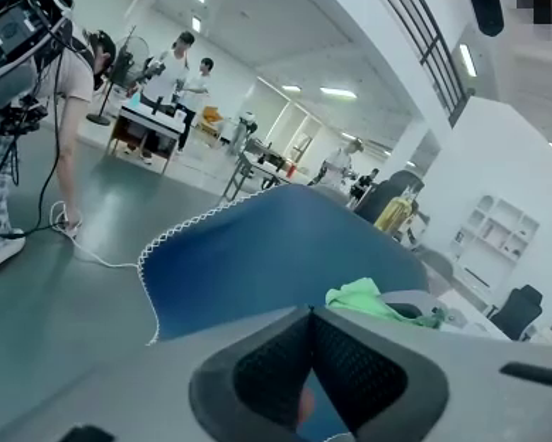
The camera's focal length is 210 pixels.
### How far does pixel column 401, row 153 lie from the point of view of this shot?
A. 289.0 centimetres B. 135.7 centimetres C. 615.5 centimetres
A

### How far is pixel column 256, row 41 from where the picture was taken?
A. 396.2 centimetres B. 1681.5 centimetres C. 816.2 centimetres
A

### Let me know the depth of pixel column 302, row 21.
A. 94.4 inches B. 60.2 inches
A

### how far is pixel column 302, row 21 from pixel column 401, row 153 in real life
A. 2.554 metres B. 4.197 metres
A

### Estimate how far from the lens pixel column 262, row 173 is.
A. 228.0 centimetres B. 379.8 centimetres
A

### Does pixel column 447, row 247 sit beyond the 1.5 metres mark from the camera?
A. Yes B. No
A

